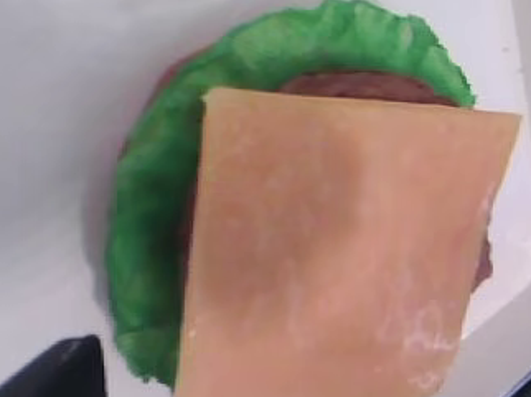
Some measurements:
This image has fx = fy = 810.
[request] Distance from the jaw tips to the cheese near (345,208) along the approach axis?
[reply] around 6.3 centimetres
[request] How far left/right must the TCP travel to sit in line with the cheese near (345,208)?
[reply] right: 0.3 centimetres
